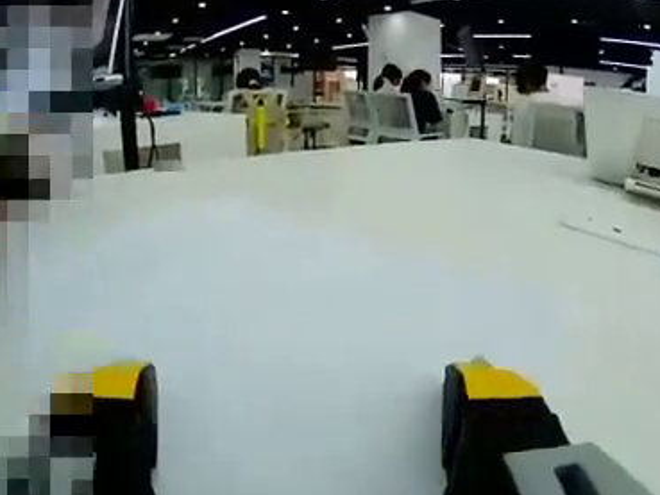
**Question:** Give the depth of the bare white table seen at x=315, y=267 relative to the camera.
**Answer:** 22.1 centimeters

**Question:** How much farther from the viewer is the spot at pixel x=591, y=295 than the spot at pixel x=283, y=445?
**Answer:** 7.9 centimeters

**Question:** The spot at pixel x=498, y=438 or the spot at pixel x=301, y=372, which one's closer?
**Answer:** the spot at pixel x=498, y=438

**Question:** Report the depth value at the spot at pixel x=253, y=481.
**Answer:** 8.8 centimeters

